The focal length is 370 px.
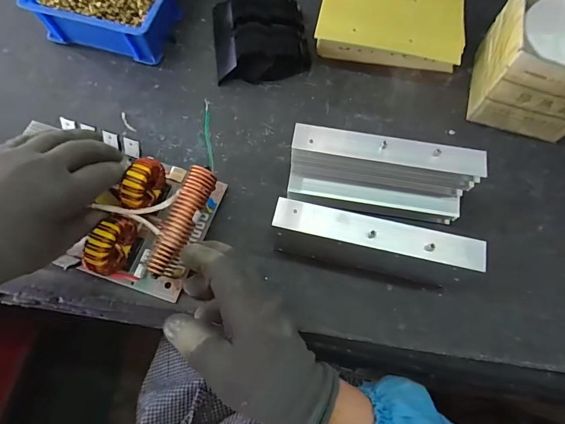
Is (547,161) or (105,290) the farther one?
(547,161)

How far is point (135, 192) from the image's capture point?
0.343 meters

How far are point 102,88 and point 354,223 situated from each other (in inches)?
13.52

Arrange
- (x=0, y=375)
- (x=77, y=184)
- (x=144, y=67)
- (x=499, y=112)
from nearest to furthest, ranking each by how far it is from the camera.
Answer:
(x=77, y=184) < (x=499, y=112) < (x=144, y=67) < (x=0, y=375)

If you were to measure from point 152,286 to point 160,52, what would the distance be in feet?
0.918

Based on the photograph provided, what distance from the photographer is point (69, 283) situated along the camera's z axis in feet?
1.207

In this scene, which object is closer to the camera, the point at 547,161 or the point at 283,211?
the point at 283,211

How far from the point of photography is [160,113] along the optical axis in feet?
1.419

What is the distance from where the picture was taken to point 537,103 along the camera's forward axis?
373 mm

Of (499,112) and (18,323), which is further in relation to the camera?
(18,323)

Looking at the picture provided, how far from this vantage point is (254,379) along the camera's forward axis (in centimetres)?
26.7

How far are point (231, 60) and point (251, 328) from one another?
30.6 cm

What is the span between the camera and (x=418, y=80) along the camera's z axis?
448 millimetres

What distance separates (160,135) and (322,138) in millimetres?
196

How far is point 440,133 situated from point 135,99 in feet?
1.183

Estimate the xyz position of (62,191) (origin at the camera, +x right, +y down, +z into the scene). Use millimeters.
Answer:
(-156, -15, 273)

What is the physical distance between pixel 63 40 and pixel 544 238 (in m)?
0.603

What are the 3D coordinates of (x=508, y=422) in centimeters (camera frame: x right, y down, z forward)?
(46.4, 43.0, 76.9)

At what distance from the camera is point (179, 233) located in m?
0.330

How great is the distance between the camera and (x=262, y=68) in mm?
425

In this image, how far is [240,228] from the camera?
0.383m

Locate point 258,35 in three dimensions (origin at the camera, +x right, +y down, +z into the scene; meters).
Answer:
(-0.027, -0.206, 0.423)

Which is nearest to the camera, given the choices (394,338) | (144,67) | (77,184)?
(77,184)
